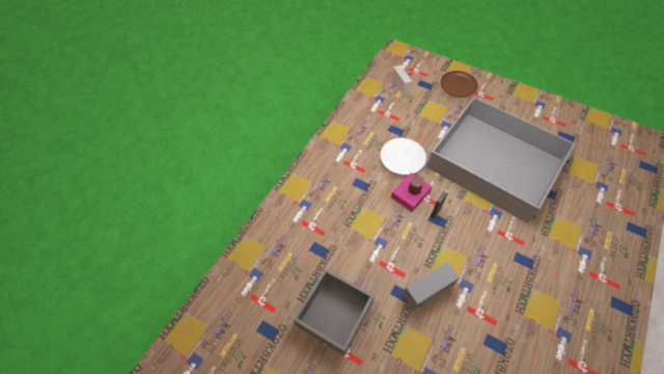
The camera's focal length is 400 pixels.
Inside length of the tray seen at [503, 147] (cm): 32
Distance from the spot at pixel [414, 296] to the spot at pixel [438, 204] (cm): 26
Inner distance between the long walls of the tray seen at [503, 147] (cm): 27
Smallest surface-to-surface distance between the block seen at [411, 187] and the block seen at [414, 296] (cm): 19
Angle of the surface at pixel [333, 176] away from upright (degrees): 90
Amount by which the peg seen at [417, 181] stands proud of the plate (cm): 4
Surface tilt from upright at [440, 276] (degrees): 90
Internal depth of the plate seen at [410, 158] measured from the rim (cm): 1
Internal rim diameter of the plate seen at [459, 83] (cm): 13
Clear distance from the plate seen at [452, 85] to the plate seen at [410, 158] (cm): 25
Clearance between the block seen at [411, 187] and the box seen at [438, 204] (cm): 5
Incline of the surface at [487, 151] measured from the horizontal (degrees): 0
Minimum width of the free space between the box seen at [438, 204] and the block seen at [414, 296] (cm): 15
